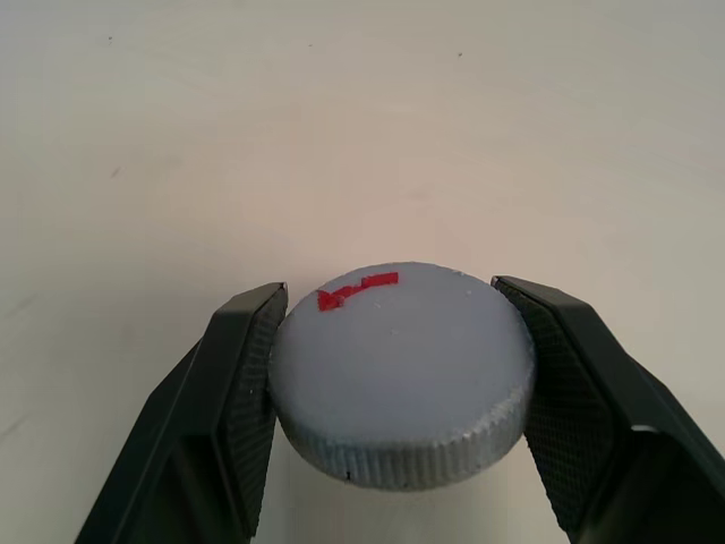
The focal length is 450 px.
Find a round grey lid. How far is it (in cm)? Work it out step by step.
Pixel: (401, 365)
Endpoints: (270, 376), (534, 376)
Size in pixels = 534 - 270 = 264 px
Real size ≈ 4.3 cm
Distance from the camera = focal length · real size / size in pixels = 450 · 4.3 / 264 = 7.3 cm
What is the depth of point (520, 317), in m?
0.08
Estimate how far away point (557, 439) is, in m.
0.07
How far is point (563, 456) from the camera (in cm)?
6.8
